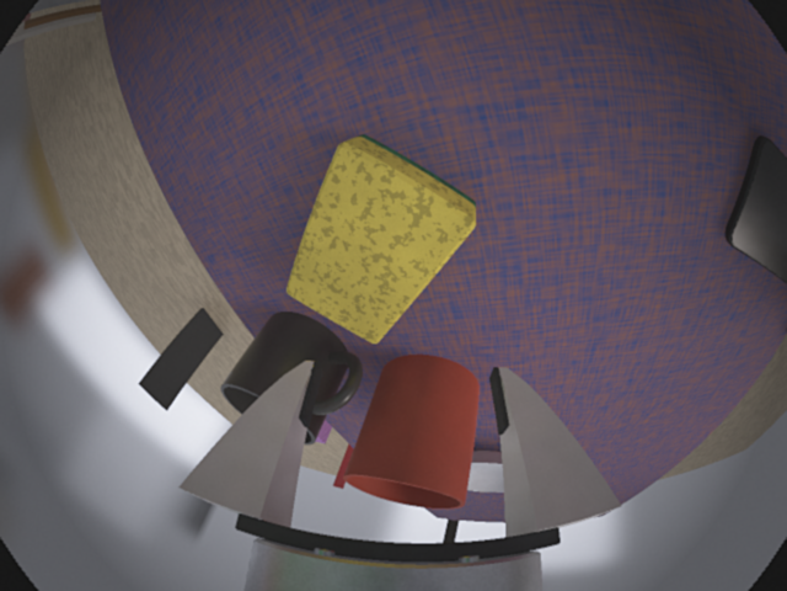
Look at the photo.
Is the mug at 287,352 to the gripper's left or to its right? Tell me briefly.
It's left for the mug at 287,352.
Looking at this frame, should the TCP go left to align with the sponge?
Yes.
Is the mug at 418,434 on the left or right of the gripper as seen in the photo? Tell me briefly.
From what I can see, right.
Is the target, pixel 443,323, left or right of where the fingers are? Tell me briefly.
Right.
Is 40 cm more than the distance from the fingertips to pixel 253,118?
Yes.
